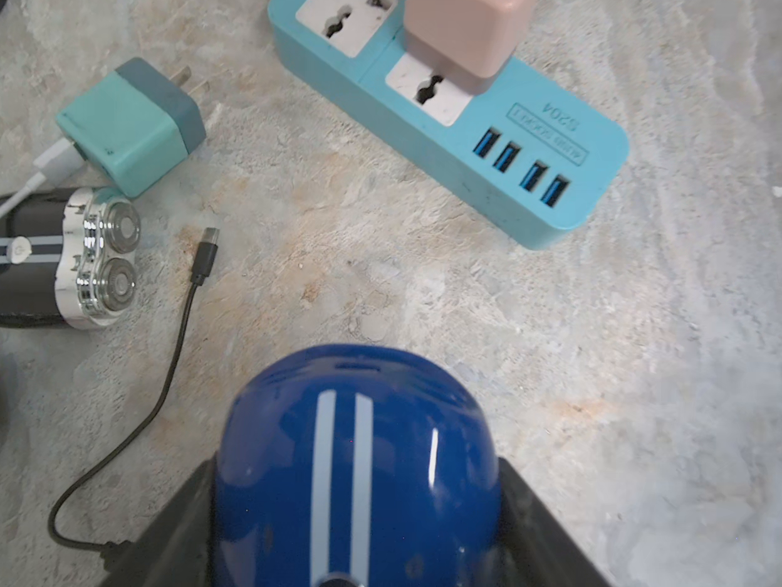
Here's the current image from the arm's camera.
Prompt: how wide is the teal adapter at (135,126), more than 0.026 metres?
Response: yes

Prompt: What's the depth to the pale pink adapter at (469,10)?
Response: 0.144 metres

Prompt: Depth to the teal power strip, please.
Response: 0.167 metres

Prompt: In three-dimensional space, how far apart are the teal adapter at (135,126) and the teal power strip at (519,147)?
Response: 0.157 metres

